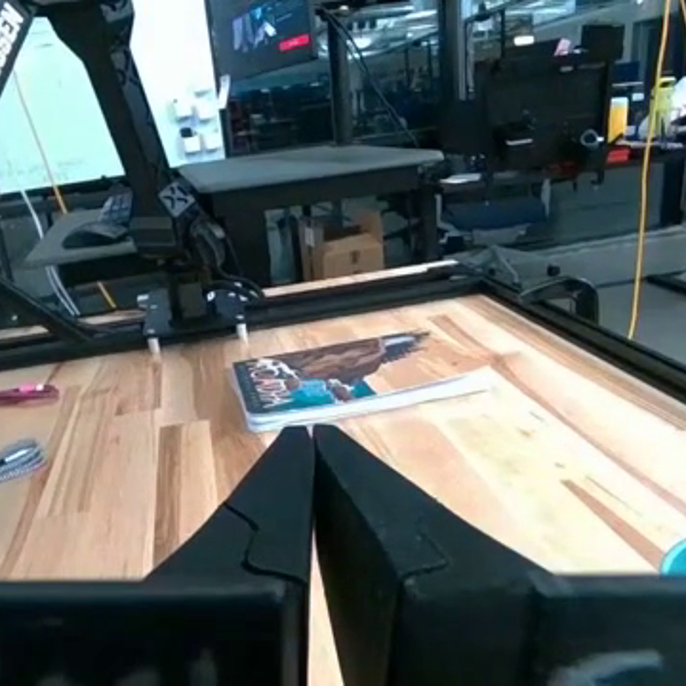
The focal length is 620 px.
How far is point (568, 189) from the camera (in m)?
3.507
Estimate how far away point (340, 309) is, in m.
0.770
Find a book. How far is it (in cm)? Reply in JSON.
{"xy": [401, 370], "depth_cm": 57.5}
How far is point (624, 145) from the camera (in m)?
2.244
